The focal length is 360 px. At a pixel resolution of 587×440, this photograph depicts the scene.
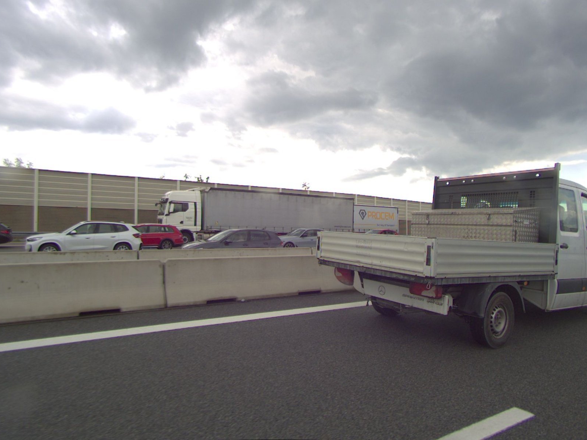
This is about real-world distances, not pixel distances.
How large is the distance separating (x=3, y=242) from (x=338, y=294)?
24.9m

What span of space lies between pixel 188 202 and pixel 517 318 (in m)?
21.8

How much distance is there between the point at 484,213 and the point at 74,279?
5.91 m

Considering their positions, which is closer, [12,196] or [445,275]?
[445,275]

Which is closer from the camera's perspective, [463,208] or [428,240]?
[428,240]

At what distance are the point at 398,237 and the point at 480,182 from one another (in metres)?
1.22

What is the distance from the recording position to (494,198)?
15.7 feet

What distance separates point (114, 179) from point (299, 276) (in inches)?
1376

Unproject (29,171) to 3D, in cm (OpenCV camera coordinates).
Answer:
(-2237, -391, 2975)

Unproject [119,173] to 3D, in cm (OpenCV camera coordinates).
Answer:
(-1644, -420, 3352)

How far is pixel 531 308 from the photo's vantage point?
5262 mm

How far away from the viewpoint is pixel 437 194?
473 cm

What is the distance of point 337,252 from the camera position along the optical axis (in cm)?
322

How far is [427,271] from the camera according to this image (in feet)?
12.7

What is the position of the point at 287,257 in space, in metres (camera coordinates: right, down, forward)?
(-0.05, 0.29, 2.90)

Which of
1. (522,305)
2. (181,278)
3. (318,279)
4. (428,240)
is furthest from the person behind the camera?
(181,278)

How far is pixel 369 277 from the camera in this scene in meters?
3.41

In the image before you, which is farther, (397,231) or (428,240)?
(397,231)

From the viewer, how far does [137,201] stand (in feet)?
113

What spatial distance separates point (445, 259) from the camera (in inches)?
160

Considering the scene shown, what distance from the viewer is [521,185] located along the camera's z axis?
5.13m

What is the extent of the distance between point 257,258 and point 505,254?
359 cm

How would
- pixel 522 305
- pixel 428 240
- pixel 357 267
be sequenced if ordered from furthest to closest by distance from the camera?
pixel 522 305, pixel 428 240, pixel 357 267
